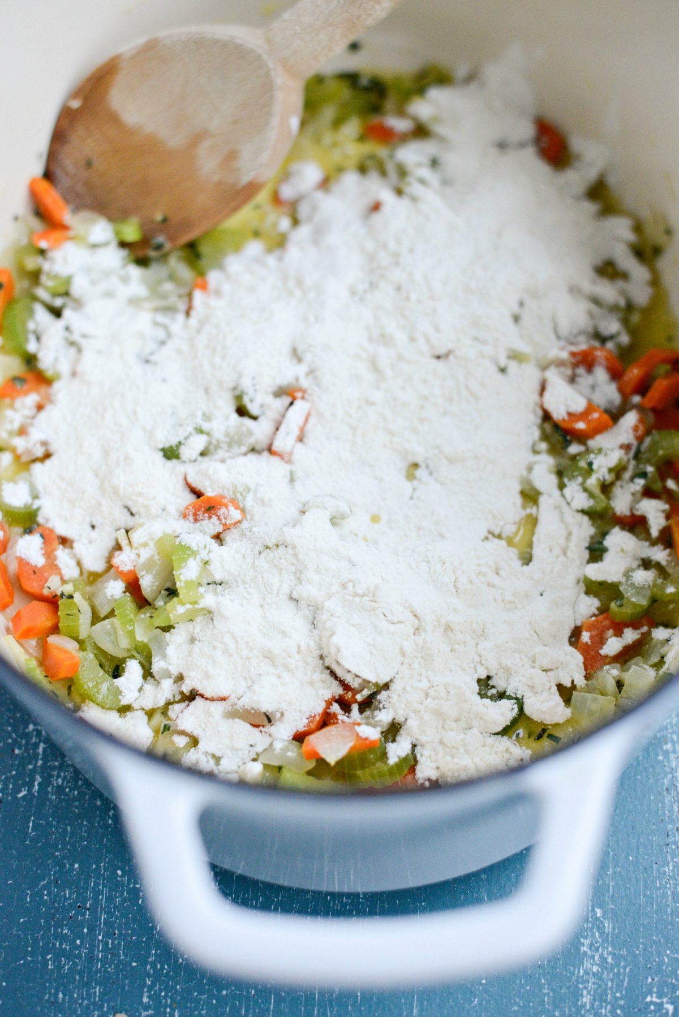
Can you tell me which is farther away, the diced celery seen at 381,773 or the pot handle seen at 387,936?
diced celery
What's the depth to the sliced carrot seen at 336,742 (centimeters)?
33.7
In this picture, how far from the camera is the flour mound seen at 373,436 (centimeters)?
37.9
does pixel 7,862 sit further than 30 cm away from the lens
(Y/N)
Y
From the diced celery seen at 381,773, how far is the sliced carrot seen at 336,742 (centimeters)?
1.4
